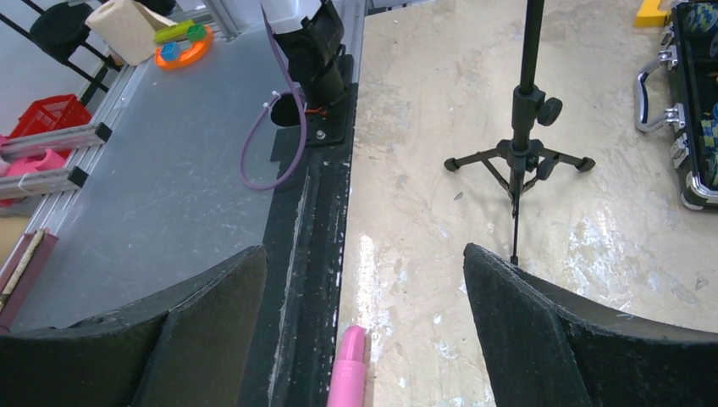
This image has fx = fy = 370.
Q: Quick one: depth of point (153, 21) in cm? Round it.
A: 84
Q: Please estimate how far point (445, 92) lies from the pink microphone seen at (350, 374). [cm] Round it.
A: 40
Q: The pink microphone seen at (350, 374) is how far from the camera in cm? Round it.
A: 34
Q: Is the distance from the camera to point (350, 362) greater than the distance to point (210, 98)? True or false?
A: False.
Q: For this image, is point (445, 92) less than 83 cm away from the camera? True or false?
A: True.
Q: What distance separates point (433, 225) from the camera in cm? Round it.
A: 43
Q: In this picture, how far from the camera is point (350, 350) in cm? Round it.
A: 36
